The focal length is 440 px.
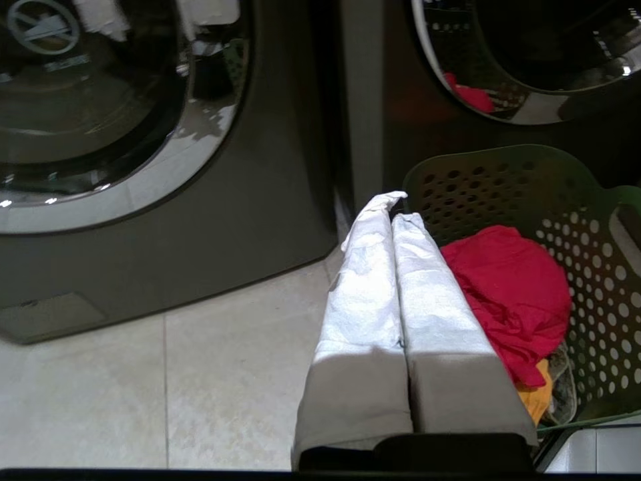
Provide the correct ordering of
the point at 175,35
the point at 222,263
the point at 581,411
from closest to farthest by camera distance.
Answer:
the point at 175,35 < the point at 581,411 < the point at 222,263

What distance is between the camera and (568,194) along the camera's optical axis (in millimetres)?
639

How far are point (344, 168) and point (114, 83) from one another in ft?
1.218

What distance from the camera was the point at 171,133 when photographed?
22.22 inches

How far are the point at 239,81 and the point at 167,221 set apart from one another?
25.9 cm

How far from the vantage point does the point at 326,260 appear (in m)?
0.921

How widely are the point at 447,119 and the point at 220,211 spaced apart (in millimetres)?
379

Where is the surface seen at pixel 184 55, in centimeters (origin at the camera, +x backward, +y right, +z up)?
(-50.1, -15.2, 20.8)

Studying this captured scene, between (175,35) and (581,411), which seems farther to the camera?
(581,411)

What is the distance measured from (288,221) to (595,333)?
1.694 ft

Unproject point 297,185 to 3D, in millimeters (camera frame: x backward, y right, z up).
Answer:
(-714, -37, 90)

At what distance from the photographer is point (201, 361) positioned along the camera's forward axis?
826mm

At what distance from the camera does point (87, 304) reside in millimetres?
802

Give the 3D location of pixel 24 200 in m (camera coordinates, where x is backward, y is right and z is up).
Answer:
(-0.582, -0.379, 0.052)

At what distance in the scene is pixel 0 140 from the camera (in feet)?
1.746

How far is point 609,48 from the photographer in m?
0.599

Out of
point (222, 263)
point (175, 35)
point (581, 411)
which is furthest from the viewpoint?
point (222, 263)

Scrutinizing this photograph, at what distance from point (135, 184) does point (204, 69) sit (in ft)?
0.616

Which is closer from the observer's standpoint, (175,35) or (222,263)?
(175,35)

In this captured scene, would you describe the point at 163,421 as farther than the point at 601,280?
Yes

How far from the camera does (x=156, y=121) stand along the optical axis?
560 mm

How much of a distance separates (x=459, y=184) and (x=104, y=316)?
68.7 cm

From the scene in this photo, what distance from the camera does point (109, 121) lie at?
1.796 ft
